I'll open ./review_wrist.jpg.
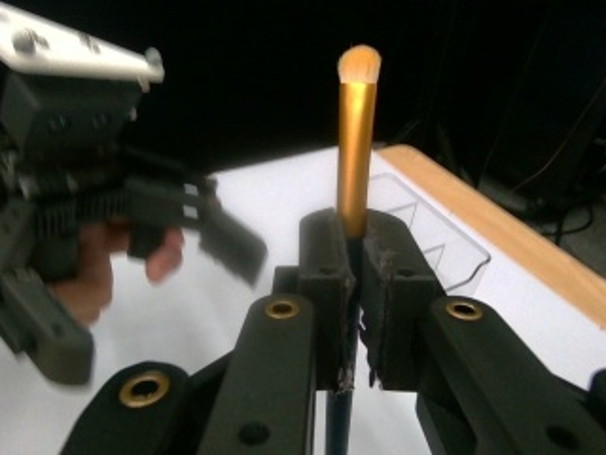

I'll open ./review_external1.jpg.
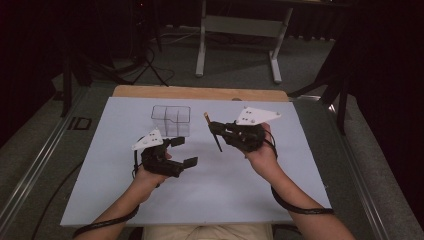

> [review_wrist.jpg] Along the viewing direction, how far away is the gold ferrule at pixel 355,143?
8.5 cm
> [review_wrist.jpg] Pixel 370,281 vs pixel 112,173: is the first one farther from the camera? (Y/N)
N
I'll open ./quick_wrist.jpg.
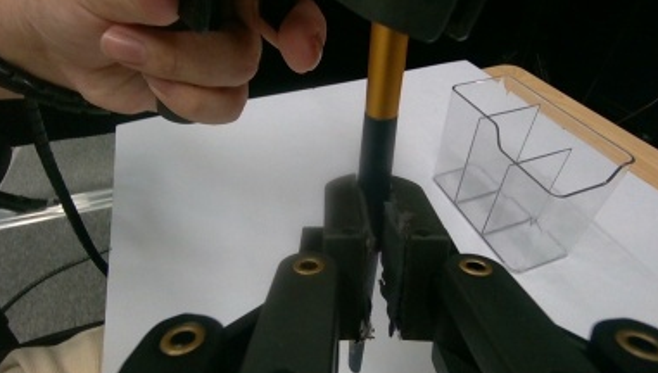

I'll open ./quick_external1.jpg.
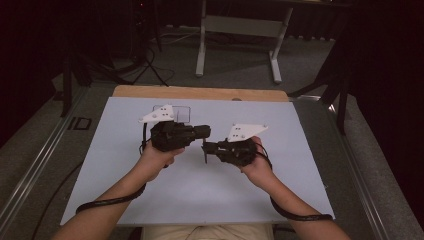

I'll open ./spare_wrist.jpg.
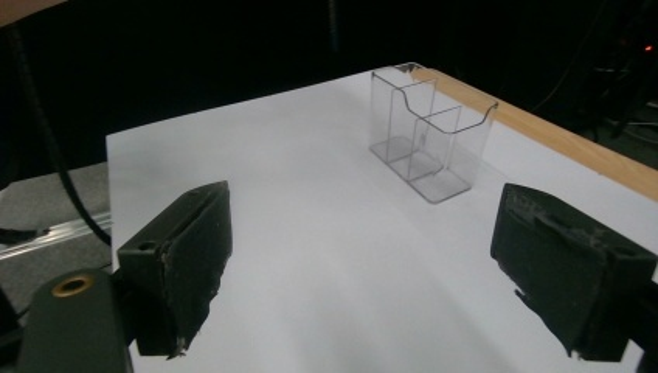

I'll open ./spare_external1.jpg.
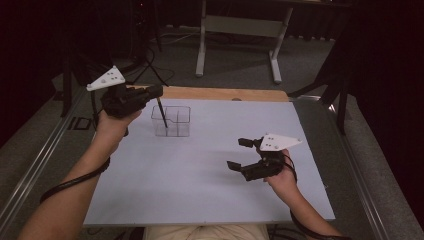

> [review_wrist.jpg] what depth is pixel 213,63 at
117.6 cm
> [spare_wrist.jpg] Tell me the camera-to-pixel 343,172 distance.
40.4 cm
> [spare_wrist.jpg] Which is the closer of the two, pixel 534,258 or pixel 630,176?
Pixel 534,258
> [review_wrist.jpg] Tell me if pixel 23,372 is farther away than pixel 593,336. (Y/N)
N
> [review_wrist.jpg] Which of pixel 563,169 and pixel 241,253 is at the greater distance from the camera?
Pixel 563,169
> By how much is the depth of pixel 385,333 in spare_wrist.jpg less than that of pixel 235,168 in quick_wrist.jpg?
15.1 cm
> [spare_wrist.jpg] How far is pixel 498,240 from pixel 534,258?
1.2 cm
